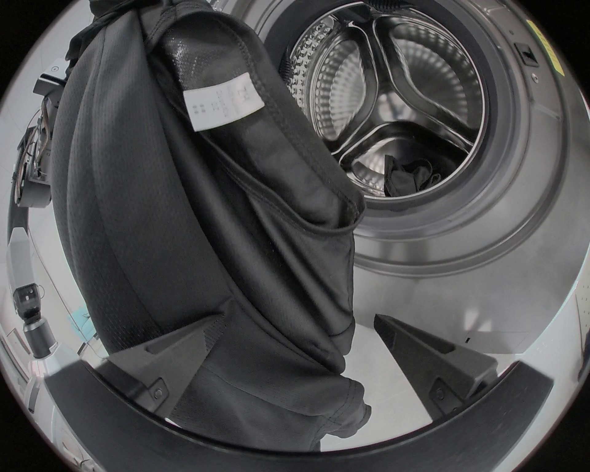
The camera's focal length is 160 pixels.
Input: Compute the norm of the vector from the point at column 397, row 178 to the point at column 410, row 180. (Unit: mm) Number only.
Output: 27
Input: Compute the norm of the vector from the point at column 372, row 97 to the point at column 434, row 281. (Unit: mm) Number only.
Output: 408
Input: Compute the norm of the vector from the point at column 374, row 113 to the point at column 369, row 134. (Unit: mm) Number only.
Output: 59
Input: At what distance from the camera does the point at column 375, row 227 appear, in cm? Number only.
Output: 19.6
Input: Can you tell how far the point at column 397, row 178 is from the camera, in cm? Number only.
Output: 26.7
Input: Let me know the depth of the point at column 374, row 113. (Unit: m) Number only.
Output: 0.307
